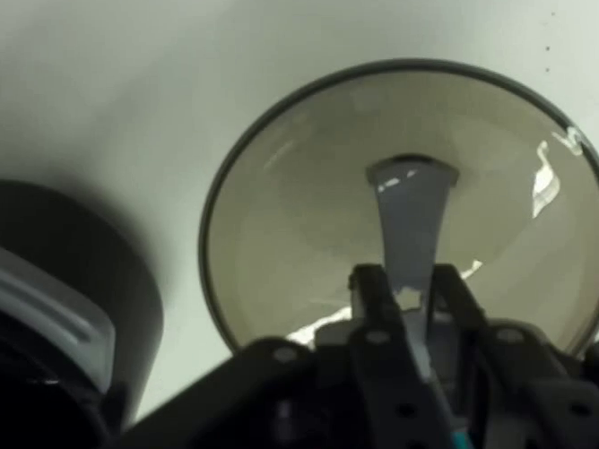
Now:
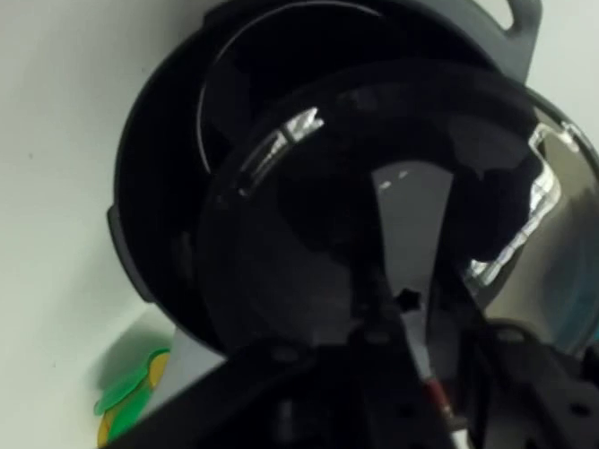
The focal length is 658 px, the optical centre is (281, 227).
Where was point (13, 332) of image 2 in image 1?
out of view
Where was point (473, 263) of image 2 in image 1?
moved
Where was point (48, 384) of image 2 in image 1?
out of view
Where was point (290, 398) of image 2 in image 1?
on the gripper
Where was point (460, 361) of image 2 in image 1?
on the gripper
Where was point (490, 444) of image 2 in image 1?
on the gripper
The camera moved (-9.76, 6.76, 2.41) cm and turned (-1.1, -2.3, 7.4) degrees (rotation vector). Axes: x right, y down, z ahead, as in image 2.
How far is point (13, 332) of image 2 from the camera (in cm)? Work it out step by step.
Match in image 1: out of view, so can't triangulate
Depth by eye: about 31.4 cm
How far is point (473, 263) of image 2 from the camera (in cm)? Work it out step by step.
Match in image 1: it moved, so can't triangulate
Depth by eye: about 17.3 cm
